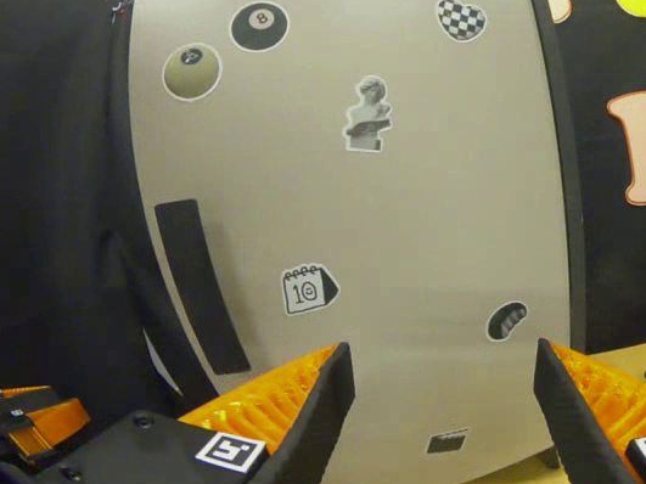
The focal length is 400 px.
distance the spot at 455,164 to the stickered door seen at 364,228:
9.1 cm
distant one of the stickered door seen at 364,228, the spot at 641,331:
the spot at 641,331
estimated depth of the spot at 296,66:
25.0 cm
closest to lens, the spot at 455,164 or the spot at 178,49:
the spot at 178,49
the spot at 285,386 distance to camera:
12.5 cm
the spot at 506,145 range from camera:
28.4 cm
